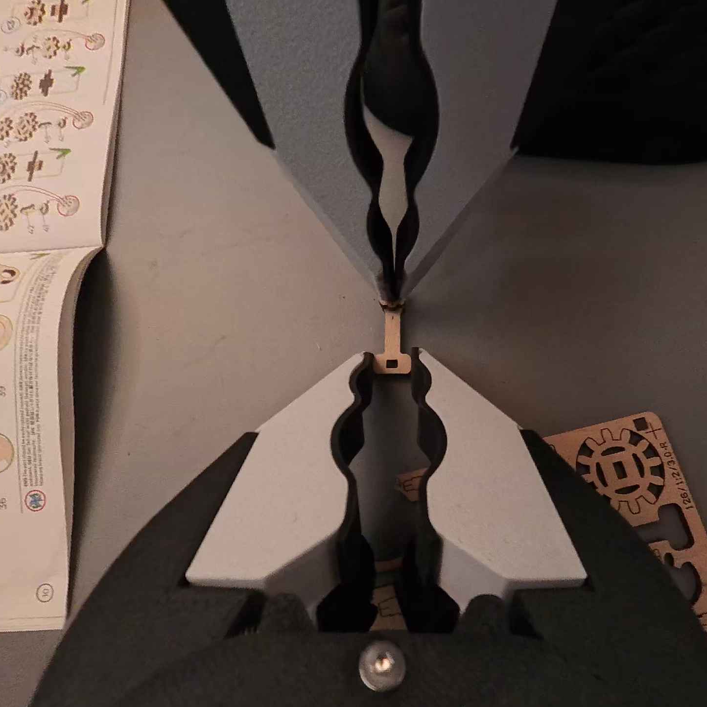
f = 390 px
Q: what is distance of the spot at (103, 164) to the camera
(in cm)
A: about 20.2 centimeters
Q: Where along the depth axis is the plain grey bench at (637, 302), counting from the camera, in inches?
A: about 5.8 inches
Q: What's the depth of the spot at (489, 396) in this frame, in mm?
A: about 145 millimeters
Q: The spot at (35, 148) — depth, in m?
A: about 0.211 meters
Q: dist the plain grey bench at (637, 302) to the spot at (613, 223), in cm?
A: about 3.6 centimeters
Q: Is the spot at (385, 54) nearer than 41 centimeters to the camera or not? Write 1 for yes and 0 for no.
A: 1
